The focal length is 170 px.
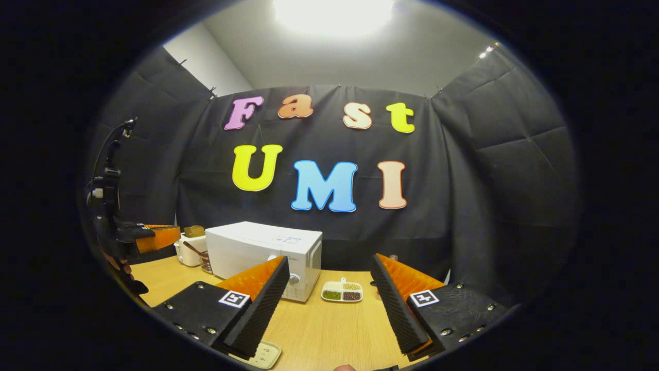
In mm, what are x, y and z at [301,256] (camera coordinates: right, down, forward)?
(-84, 217, 433)

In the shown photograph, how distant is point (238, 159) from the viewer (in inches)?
36.40

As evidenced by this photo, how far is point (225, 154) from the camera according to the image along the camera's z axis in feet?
3.07

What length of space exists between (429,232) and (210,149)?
1.56 metres

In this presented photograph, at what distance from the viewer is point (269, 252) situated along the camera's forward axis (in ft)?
1.45

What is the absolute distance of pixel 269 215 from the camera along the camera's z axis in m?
0.89

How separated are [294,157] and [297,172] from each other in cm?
10.4

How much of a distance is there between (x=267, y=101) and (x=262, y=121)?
0.735 feet

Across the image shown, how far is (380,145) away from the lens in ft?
3.03

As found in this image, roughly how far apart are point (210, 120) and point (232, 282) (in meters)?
1.49

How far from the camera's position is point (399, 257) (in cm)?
79.5

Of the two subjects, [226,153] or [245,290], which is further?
[226,153]

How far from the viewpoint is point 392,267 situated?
119 mm

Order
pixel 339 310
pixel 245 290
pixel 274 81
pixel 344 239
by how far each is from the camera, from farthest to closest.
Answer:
pixel 274 81
pixel 344 239
pixel 339 310
pixel 245 290

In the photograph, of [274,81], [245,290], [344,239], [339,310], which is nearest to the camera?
[245,290]

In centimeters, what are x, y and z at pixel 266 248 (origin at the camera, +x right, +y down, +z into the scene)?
(-19.2, 20.0, 44.3)

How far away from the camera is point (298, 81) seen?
2.14 meters

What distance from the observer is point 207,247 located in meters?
0.47

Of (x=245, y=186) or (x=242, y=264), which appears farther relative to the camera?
(x=245, y=186)

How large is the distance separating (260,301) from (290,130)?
3.401 feet

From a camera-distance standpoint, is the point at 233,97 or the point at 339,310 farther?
the point at 233,97

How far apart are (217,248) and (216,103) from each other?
140.5cm

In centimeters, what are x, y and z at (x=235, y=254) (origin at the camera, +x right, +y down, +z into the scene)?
(-31.9, 24.8, 44.9)
